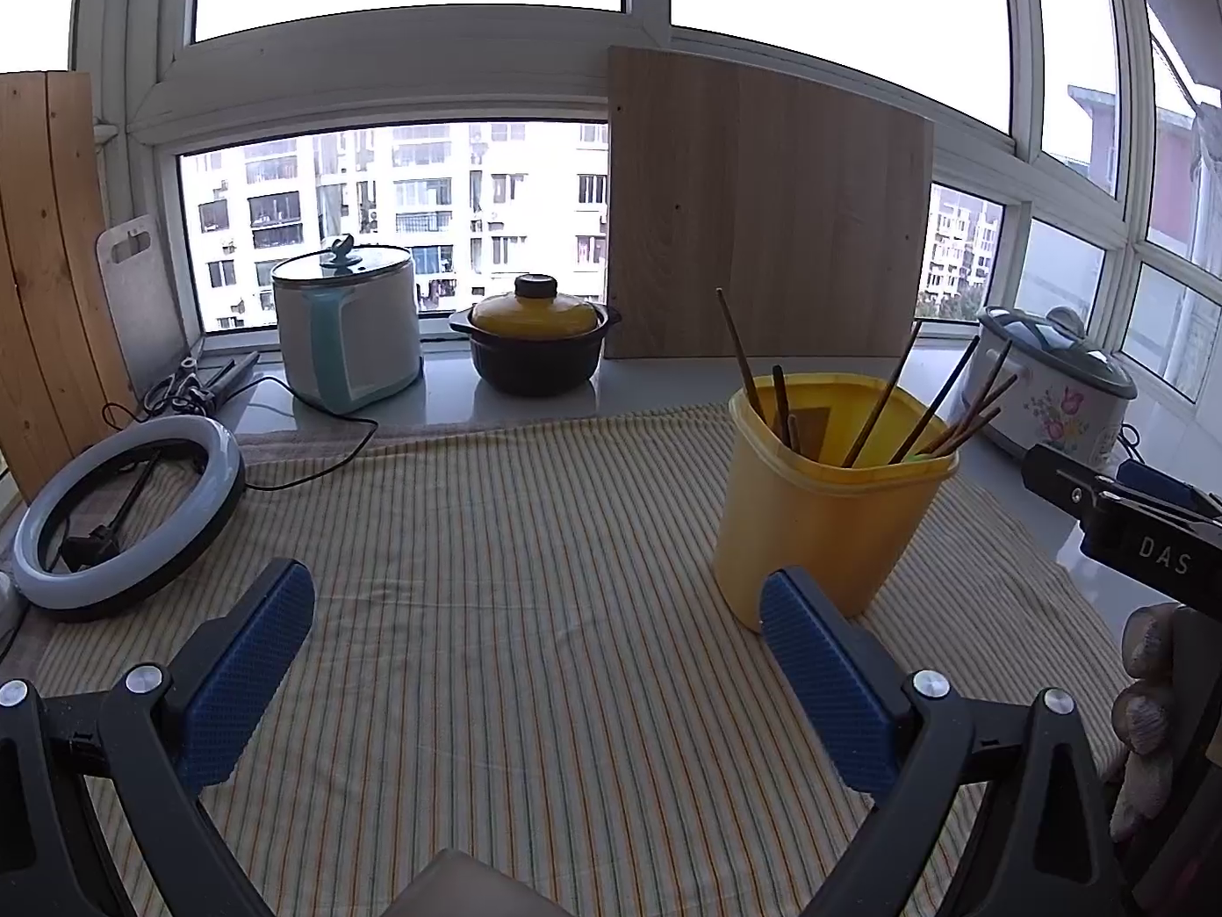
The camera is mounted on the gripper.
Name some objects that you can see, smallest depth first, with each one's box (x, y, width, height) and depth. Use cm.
- yellow plastic bucket: [713, 373, 246, 257]; 25.4 cm
- white ring light: [12, 415, 233, 204]; 29.1 cm
- white electric kettle: [271, 235, 150, 179]; 51.7 cm
- black pot with yellow lid: [449, 274, 171, 123]; 56.6 cm
- grey cutting board: [96, 215, 91, 181]; 57.0 cm
- wooden plank panel: [607, 48, 326, 309]; 64.8 cm

